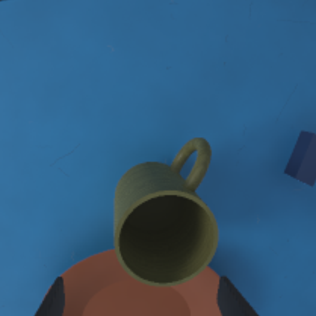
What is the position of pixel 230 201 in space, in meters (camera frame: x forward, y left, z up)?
(0.320, -0.074, -0.043)

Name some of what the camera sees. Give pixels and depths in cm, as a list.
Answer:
- block (307, 158): 29.7 cm
- mug (165, 221): 31.0 cm

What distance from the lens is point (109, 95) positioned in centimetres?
28.8

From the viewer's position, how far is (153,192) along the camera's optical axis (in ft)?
0.665

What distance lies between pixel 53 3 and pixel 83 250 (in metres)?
0.242

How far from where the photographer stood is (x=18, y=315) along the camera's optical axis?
0.313 m

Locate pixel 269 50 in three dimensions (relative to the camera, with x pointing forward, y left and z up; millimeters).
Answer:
(299, -112, 108)

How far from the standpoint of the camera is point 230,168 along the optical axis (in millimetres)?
314

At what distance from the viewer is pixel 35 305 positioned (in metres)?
0.313

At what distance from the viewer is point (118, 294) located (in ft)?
1.044

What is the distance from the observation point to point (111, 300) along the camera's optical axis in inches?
12.53

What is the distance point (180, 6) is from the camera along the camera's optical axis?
282mm
